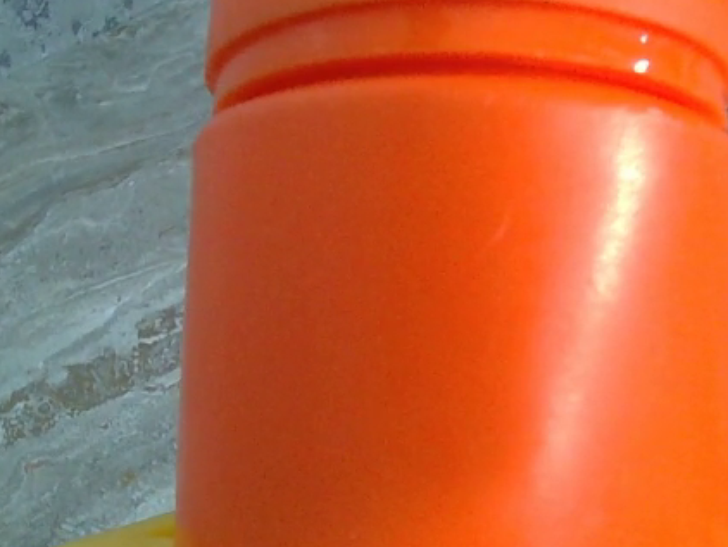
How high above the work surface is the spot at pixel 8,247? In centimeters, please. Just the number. 0.0
